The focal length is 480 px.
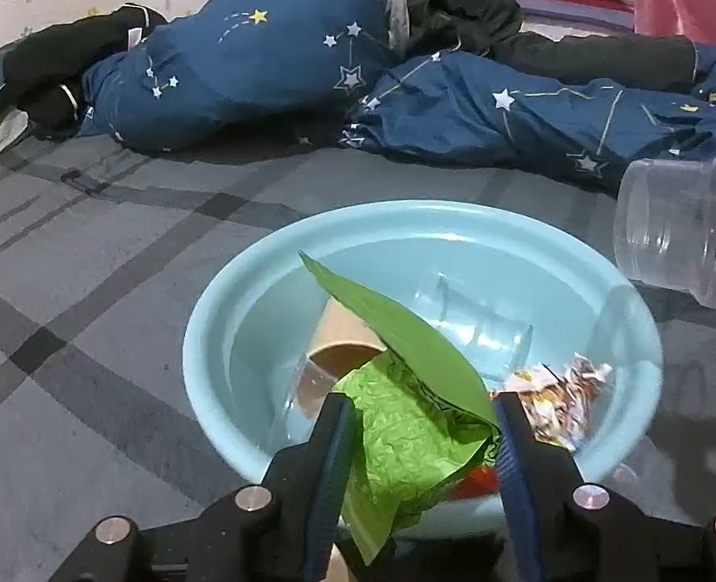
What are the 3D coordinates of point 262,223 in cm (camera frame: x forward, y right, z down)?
(55.3, -11.3, -7.8)

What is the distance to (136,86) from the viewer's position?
66.2cm

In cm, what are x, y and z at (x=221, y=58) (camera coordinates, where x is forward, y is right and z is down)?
(57.7, -19.3, -31.1)

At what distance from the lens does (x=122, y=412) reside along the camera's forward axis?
12.99 inches

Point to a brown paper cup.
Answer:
(342,349)

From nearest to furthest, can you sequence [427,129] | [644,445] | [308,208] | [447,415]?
1. [447,415]
2. [644,445]
3. [308,208]
4. [427,129]

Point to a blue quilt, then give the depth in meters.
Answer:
[427,88], 0.623 meters

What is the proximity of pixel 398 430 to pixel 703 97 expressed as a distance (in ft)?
2.52

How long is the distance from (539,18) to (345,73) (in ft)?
2.32

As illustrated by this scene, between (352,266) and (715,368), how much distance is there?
308 millimetres

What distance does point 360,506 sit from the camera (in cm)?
11.9

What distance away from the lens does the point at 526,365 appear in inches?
13.33

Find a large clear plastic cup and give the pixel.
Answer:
[711,228]

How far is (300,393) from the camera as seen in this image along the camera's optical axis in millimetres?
276

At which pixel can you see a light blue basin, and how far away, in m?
(614,322), 0.263 m

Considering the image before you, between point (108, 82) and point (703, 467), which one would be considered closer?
point (703, 467)

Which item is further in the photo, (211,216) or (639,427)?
(211,216)

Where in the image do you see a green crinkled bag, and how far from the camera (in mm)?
(408, 407), 124 mm

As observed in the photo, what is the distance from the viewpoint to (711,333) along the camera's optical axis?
1.086 feet

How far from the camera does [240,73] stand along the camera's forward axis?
584mm

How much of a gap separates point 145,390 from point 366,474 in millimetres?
286

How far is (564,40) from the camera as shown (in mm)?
633
